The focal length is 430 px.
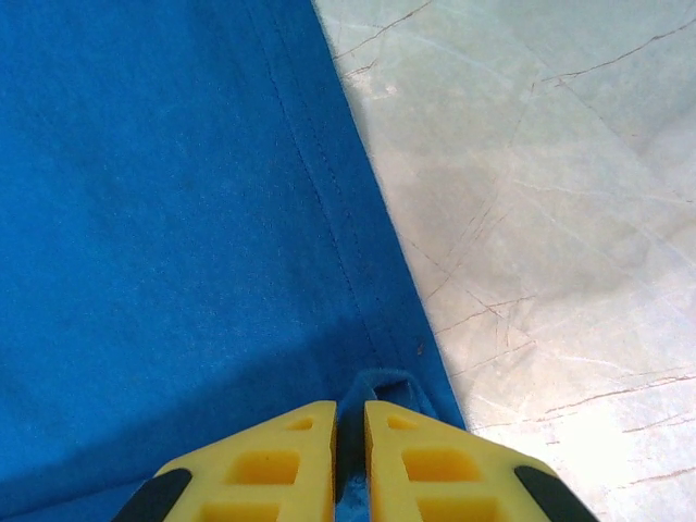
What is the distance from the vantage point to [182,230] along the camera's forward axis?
0.14 meters

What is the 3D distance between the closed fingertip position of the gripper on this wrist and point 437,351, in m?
0.04

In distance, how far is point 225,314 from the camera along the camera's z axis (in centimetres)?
13.6

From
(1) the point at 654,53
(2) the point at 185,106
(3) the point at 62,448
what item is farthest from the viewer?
(3) the point at 62,448

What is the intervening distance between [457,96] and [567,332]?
0.233 feet

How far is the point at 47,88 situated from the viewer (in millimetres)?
139

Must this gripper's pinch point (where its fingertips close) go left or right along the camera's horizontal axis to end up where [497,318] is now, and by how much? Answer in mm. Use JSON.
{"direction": "right", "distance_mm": 42}

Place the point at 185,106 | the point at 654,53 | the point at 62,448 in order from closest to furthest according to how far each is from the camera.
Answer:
the point at 654,53 → the point at 185,106 → the point at 62,448

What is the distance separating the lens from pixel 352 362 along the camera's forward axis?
0.420ft

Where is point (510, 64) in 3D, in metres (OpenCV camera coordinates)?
(0.044, -0.052, 0.111)

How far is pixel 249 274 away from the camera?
0.436 ft

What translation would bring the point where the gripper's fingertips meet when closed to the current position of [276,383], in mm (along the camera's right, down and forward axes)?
(-22, 3, 42)

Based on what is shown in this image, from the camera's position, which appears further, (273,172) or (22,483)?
(22,483)

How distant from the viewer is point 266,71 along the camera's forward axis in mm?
124

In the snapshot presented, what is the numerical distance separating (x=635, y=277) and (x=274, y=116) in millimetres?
109

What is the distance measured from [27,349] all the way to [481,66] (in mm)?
176

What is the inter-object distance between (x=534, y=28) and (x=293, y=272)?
0.303ft

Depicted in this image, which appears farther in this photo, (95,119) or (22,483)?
(22,483)

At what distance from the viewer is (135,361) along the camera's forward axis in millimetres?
145

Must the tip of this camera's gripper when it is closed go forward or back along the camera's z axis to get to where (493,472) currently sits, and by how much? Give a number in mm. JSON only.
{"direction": "back", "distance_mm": 31}

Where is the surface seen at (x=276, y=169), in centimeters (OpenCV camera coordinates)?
(-2.0, -2.8, 12.7)

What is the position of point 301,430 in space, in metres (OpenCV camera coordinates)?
(-0.007, 0.030, 0.076)

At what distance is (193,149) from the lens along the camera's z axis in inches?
5.17

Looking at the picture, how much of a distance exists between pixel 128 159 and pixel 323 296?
7.7 centimetres

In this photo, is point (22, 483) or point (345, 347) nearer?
point (345, 347)

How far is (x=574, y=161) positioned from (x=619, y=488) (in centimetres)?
9.2

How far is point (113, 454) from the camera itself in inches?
5.89
